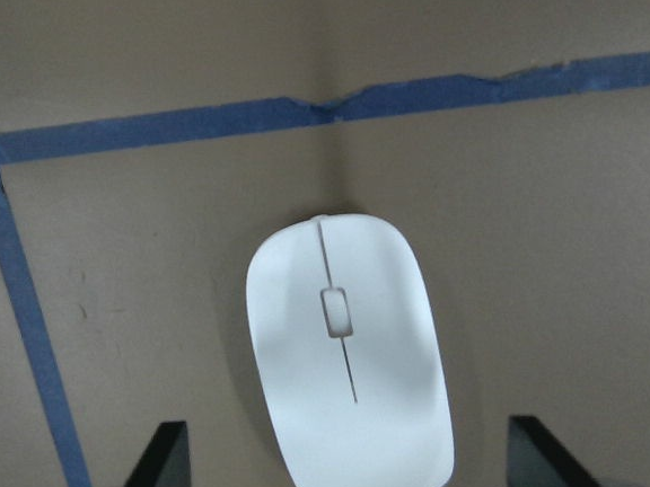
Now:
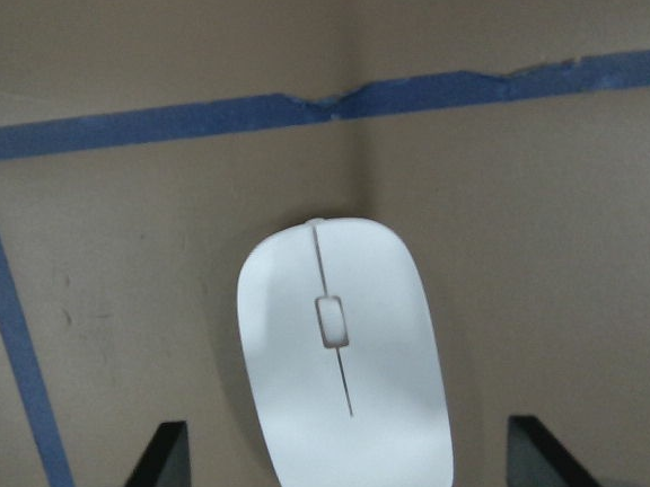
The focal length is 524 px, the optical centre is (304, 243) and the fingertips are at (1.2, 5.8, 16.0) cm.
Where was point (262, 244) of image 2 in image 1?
[269, 239]
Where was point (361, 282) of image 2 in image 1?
[364, 274]
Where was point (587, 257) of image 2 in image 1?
[580, 251]
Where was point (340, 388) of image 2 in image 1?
[345, 376]
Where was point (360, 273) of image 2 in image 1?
[363, 266]
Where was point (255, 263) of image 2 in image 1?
[263, 257]
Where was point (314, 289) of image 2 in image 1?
[319, 281]
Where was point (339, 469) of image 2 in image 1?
[345, 456]
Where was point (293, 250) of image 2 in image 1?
[300, 245]
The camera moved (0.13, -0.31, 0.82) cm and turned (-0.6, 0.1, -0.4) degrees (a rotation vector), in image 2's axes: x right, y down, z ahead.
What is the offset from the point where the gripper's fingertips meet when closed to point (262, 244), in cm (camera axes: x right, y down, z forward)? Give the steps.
Match in image 1: (269, 239)
Lens distortion: small, but there's too little parallax to triangulate reliably
Estimated depth ≈ 15.5 cm
Right of the camera = (x − centre x) × depth ÷ focal length = (262 − 304) × 15.5 ÷ 524 = -1.2 cm
Down from the camera = (y − centre y) × depth ÷ focal length = (244 − 243) × 15.5 ÷ 524 = 0.0 cm
Offset = (right, down, depth) − fingertips = (-1.2, 0.0, 15.5) − (1.2, 5.8, 16.0) = (-2.4, -5.8, -0.5) cm
Would closing now pinch that exact spot? no
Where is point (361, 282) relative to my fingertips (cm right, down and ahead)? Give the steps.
Match in image 1: (364, 274)
Lens distortion: small
Without the rotation = (364, 274) rotated by (0.6, -0.1, 0.4) degrees = (363, 269)
Shift in y = 269 − 282 = -13 px
Pixels from centre = 269 − 243 = 26 px
Depth = (focal length × move down − pixels from centre × move ahead) ÷ shift = (524 × (-0.31) − 26 × 0.82) ÷ (-13) = (-162.44 − 21.32) ÷ (-13) = -183.76 ÷ (-13) = 14.1 cm
Right of the camera = (x − centre x) × depth ÷ focal length = (361 − 304) × 14.1 ÷ 524 = 1.5 cm
Down from the camera = (y − centre y) × depth ÷ focal length = (282 − 243) × 14.1 ÷ 524 = 1.0 cm
Offset = (right, down, depth) − fingertips = (1.5, 1.0, 14.1) − (1.2, 5.8, 16.0) = (0.3, -4.8, -1.9) cm
Would closing now pinch that exact spot? no
